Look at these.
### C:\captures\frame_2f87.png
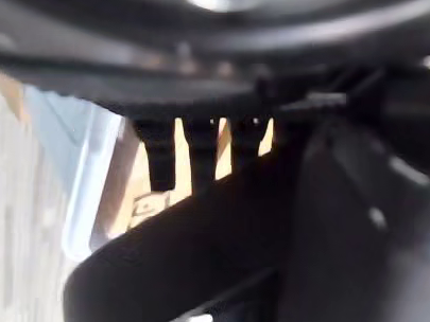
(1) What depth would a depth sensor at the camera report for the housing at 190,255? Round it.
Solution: 0.09 meters
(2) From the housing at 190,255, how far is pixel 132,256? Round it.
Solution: 0.02 meters
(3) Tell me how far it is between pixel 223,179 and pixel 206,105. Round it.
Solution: 0.04 meters
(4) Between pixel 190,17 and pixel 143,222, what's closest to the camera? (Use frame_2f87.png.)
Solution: Pixel 190,17
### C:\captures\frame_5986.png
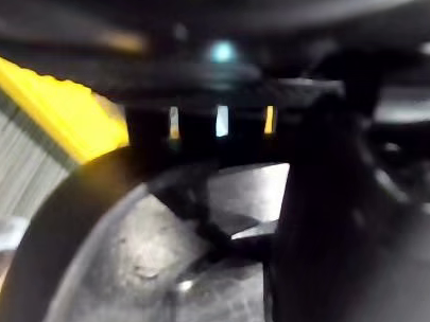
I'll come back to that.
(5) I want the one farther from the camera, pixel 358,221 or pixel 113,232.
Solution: Pixel 113,232
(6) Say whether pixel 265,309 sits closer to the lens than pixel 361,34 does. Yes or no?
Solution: No
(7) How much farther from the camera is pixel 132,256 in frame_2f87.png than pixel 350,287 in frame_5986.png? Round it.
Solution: 0.04 meters
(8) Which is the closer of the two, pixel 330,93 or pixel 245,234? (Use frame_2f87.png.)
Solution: Pixel 330,93
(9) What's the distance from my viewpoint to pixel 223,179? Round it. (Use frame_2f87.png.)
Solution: 0.10 meters
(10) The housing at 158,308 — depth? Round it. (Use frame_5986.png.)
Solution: 0.09 meters
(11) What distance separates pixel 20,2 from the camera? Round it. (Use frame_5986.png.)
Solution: 0.05 meters
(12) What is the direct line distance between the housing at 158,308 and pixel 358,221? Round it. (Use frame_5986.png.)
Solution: 0.06 meters
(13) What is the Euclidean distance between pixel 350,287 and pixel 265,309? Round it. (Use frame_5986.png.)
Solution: 0.04 meters
